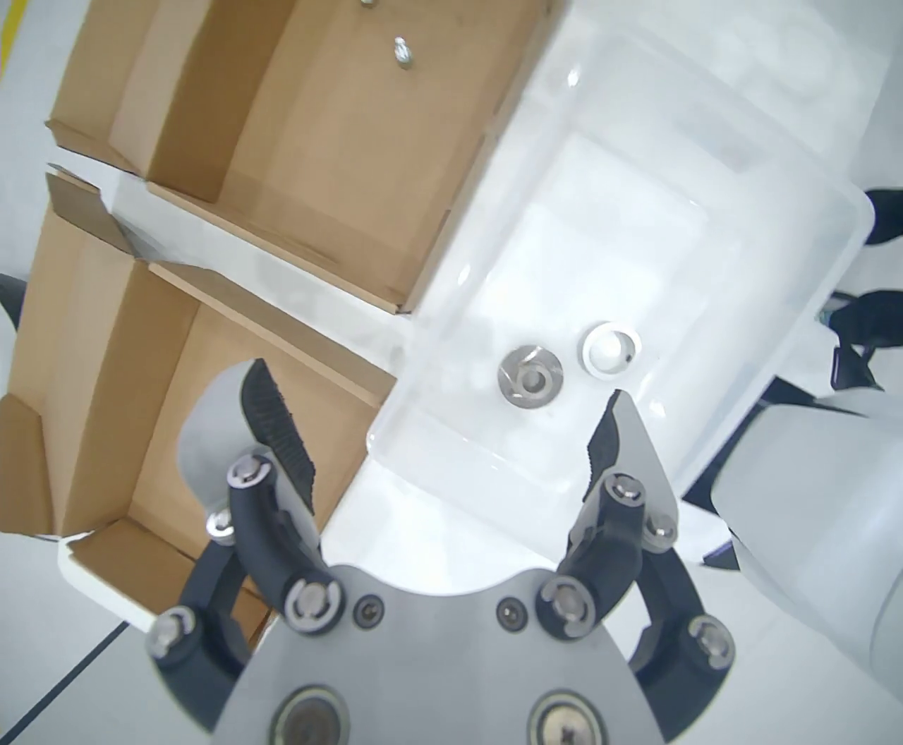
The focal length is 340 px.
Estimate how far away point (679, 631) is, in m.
0.062
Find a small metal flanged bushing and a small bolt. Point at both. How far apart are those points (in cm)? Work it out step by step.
Small metal flanged bushing: at (531, 376), depth ~ 28.2 cm
Small bolt: at (403, 53), depth ~ 24.9 cm
Offset in the image plane ~ 27.2 cm
Depth offset = 28.2 - 24.9 = 3.3 cm
Distance = sqrt(offset in the image plane**2 + depth offset**2) = sqrt(27.2**2 + 3.3**2) = 27.4 cm
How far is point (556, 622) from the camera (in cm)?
5.5
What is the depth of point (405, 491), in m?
0.336
